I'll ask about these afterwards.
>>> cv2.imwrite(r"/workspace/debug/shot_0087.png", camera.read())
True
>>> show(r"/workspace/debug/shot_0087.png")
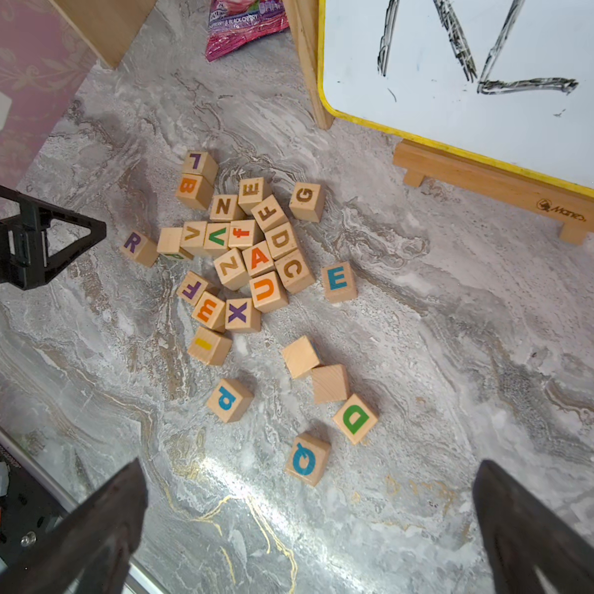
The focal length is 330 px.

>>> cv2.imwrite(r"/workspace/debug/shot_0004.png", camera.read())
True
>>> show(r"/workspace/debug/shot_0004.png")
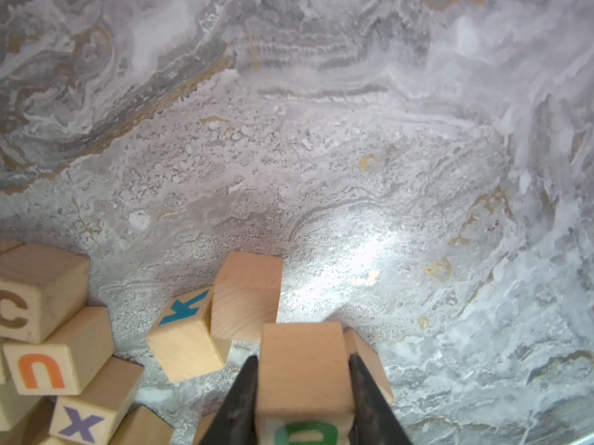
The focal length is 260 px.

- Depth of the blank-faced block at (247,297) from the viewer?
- About 4.6 inches
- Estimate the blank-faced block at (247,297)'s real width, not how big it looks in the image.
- About 1.2 inches
